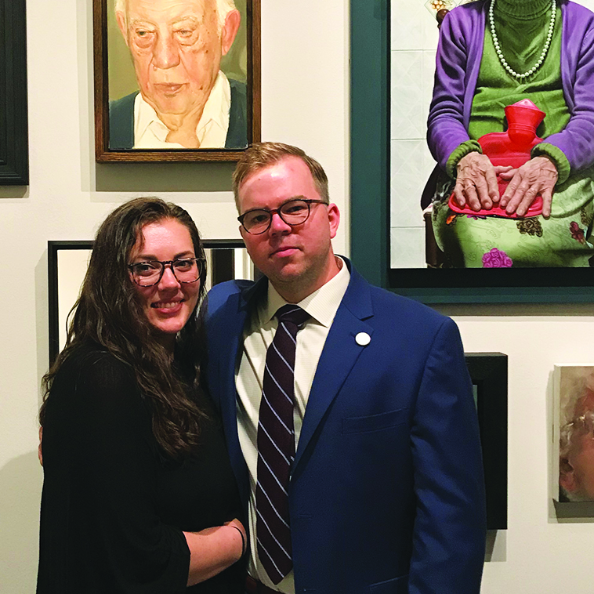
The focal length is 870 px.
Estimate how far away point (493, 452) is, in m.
1.898
